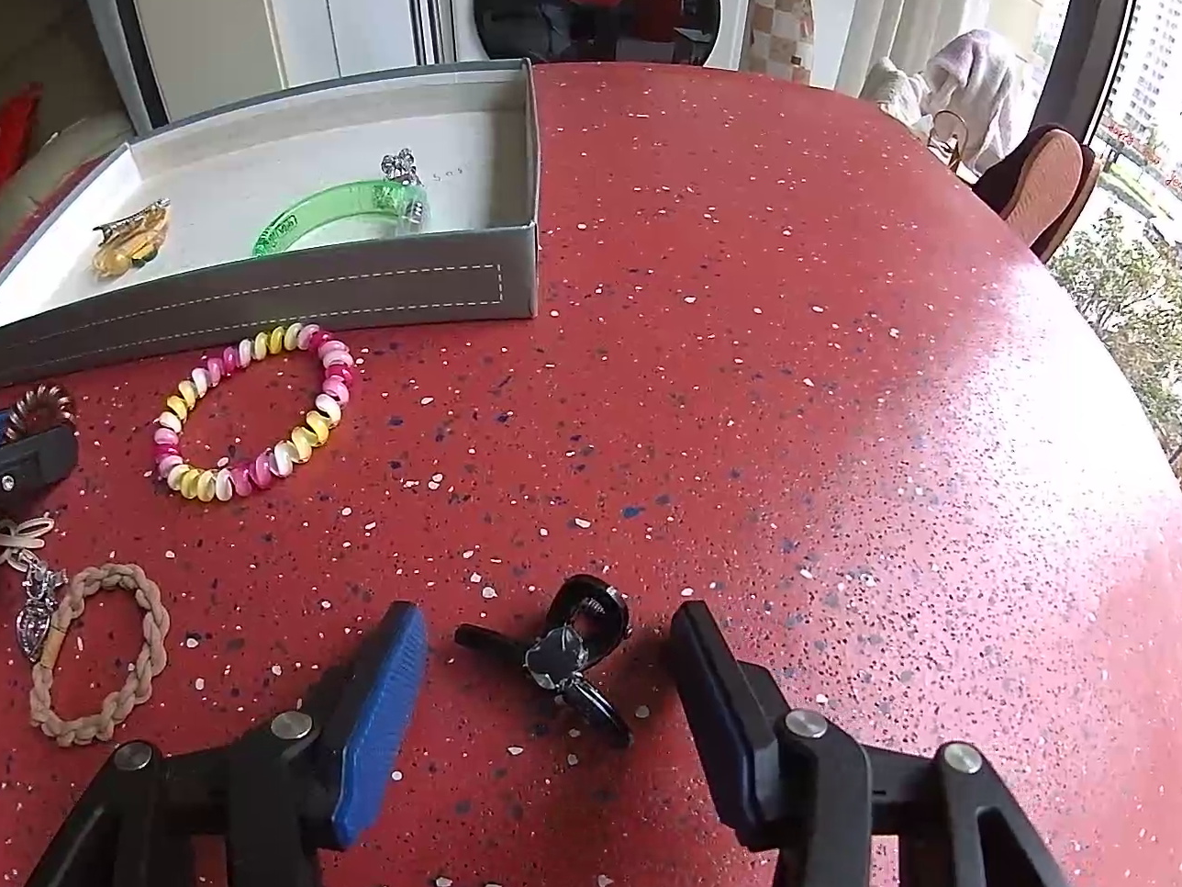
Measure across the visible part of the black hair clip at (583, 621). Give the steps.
Physical size ≈ 2.4 cm
Edge pixels: (542, 688), (607, 584)
Apparent size = sqrt((607 - 542)^2 + (688 - 584)^2) = 123 px
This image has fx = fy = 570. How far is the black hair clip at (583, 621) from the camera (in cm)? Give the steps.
Depth = focal length * physical size / apparent size = 570 * 2.4 / 123 = 11.1 cm
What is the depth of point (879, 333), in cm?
18.5
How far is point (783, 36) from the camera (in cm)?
87.5
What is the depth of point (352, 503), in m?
0.15
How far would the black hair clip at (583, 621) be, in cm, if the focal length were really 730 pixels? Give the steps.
Depth = focal length * physical size / apparent size = 730 * 2.4 / 123 = 14.2 cm
